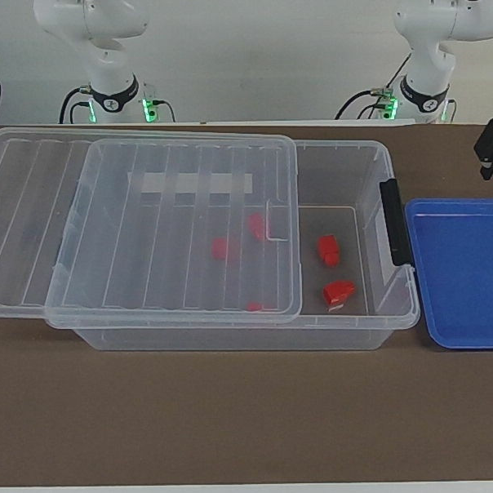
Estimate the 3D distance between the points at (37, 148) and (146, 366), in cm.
44.7
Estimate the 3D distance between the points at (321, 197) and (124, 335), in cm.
50.2
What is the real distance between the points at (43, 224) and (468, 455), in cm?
79.7
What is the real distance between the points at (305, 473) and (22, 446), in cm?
45.7
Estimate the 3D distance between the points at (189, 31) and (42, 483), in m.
1.432
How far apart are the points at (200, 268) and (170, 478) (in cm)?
33.2
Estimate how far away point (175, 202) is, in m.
0.879
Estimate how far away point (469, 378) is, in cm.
88.7
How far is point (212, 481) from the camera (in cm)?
78.3
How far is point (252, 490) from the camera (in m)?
0.776
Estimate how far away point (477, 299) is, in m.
0.971
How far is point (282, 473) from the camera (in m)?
0.789
